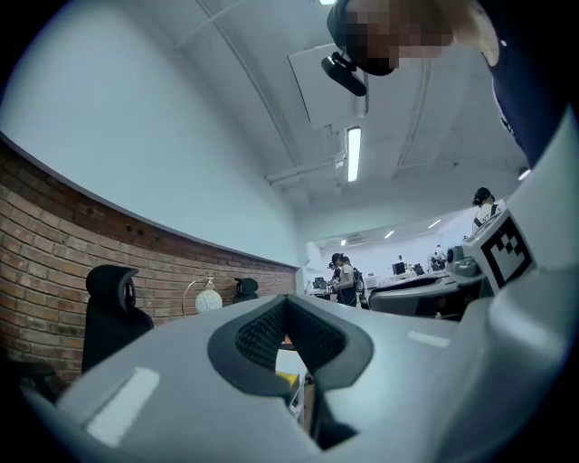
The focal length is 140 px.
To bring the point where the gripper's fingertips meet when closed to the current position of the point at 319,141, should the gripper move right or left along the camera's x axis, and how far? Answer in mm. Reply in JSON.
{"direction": "right", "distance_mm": 581}

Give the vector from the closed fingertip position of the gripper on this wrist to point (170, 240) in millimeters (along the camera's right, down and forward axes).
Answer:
(-794, 22, 654)

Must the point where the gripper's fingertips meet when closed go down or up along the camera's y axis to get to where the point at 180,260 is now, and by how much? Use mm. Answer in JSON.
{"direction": "down", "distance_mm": 172}

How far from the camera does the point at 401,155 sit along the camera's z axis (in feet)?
7.854

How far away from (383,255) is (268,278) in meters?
5.145

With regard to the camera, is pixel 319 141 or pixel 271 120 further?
pixel 319 141

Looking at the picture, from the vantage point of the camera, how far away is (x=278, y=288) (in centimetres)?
229.1

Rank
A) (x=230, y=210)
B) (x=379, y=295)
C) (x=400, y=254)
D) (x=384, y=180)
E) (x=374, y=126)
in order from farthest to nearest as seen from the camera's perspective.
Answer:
1. (x=400, y=254)
2. (x=384, y=180)
3. (x=374, y=126)
4. (x=230, y=210)
5. (x=379, y=295)

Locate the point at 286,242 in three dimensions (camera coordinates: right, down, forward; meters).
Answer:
(0.001, 0.279, 2.728)

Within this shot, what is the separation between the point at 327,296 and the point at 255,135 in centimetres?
288.3

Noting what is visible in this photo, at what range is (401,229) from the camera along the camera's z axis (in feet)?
15.654

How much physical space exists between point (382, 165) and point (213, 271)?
3.911 meters

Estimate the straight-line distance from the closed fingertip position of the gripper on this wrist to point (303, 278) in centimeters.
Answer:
348.1

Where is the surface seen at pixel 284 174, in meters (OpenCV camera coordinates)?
(-0.029, -0.916, 2.215)

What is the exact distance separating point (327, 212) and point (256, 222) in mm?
2478

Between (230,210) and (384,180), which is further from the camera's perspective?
(384,180)

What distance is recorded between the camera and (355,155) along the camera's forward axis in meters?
1.904

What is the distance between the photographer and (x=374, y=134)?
200.0 centimetres

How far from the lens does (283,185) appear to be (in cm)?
297.0

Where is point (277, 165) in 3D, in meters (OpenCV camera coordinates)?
(-0.169, -1.194, 2.438)

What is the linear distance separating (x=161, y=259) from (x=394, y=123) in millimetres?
3636

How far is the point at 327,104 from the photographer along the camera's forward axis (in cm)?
111.5

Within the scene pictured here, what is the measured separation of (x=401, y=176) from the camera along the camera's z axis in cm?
311.7

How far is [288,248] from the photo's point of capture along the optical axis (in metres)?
2.780

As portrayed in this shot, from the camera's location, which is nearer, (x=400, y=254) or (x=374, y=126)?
(x=374, y=126)

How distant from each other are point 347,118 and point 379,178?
269.2cm

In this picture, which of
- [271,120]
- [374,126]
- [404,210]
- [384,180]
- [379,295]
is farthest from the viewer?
[384,180]
